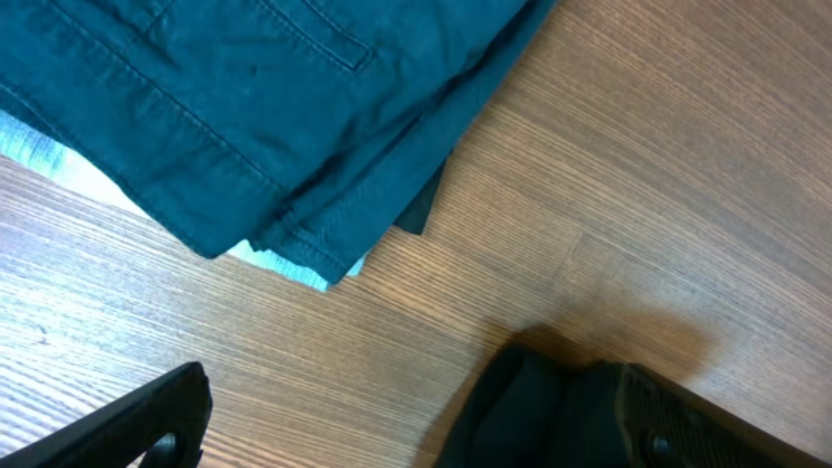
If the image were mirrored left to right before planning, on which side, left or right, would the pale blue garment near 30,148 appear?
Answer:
right
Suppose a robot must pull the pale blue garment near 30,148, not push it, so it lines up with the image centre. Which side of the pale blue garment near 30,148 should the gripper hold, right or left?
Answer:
right
